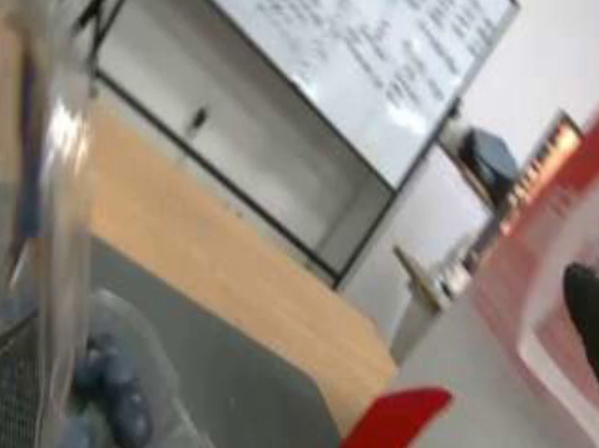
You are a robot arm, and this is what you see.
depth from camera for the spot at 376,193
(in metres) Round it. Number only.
3.2

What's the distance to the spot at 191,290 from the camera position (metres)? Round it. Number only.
0.5

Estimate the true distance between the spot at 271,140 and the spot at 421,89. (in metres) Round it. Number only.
0.7

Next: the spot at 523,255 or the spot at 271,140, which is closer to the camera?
spot at 523,255

